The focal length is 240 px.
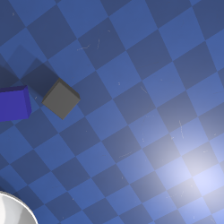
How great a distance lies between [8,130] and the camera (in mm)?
400

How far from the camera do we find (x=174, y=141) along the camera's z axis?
461mm

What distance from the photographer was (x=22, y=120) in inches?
15.74

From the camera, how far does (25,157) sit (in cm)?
41.8

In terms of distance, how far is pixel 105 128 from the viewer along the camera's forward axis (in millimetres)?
431

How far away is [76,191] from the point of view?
17.91 inches

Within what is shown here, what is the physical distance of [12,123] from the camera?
398 millimetres

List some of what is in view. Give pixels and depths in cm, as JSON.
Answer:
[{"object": "block", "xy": [61, 99], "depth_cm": 36.1}]
